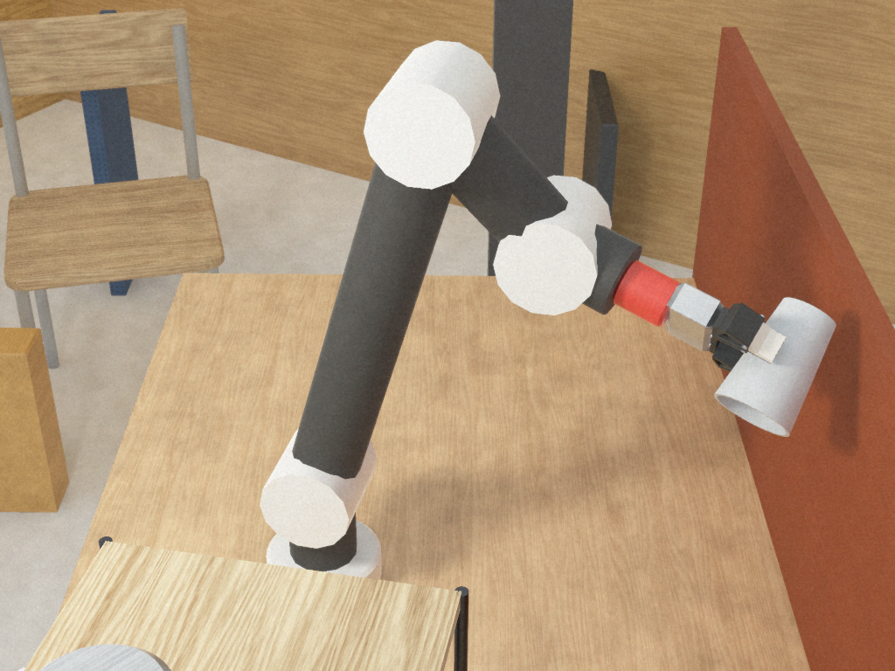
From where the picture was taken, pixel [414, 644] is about 0.73 m away.
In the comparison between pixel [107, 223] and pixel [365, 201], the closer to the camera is pixel [365, 201].
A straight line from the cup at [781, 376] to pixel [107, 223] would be 2.03 m long.
